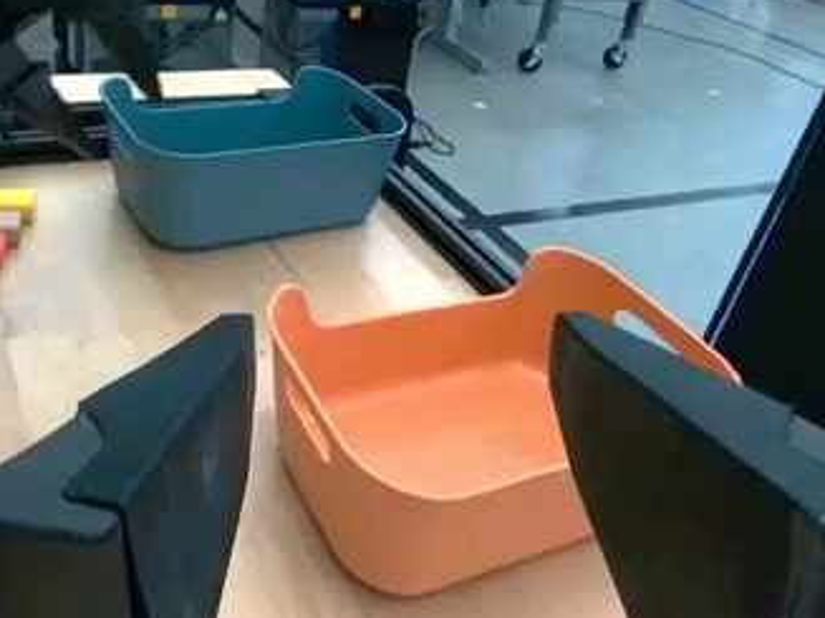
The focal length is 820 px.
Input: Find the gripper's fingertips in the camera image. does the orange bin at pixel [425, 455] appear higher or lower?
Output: Lower.
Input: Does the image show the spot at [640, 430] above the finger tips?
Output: No.
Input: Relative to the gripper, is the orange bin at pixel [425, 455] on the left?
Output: No.
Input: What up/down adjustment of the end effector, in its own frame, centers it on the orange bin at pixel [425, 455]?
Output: 208 mm down.
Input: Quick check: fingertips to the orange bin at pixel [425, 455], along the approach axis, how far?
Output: ~246 mm.
